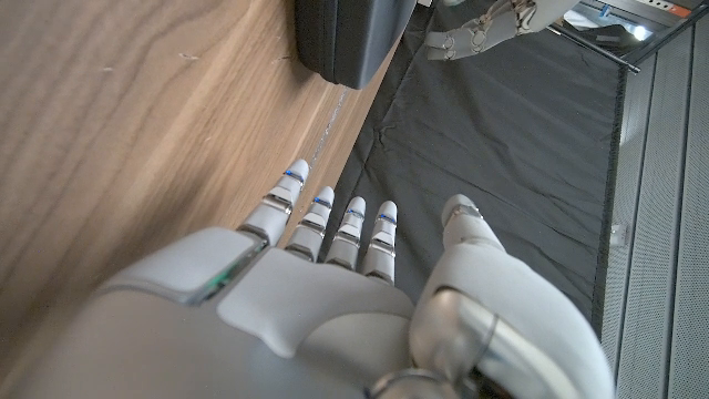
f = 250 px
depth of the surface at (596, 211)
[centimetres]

Maybe 77 cm.

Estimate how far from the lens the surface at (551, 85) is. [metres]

About 0.89 m from the camera.

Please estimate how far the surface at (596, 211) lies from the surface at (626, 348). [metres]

Around 0.89 m.

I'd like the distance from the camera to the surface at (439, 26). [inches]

Maybe 34 in.

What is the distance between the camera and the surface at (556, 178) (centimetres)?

Close to 79 cm.

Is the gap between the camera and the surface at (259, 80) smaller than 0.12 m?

Nope.

